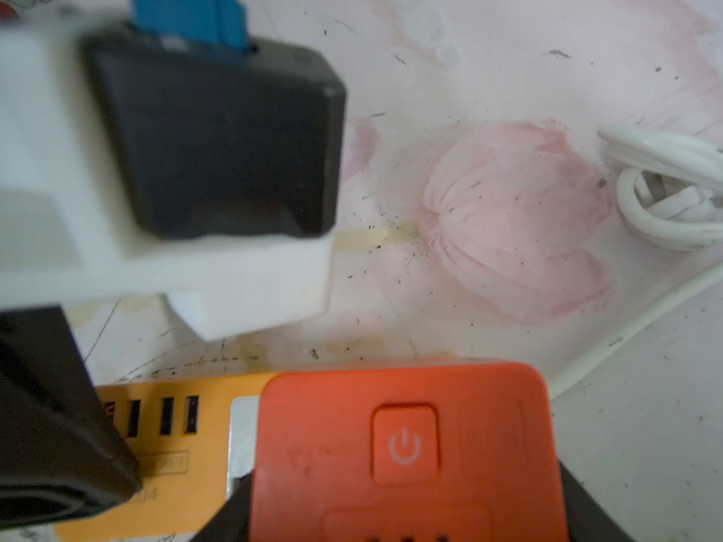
What would you say the width of the power button at (404, 426) is?
about 0.012 meters
what depth is the power button at (404, 426) at
about 0.057 meters
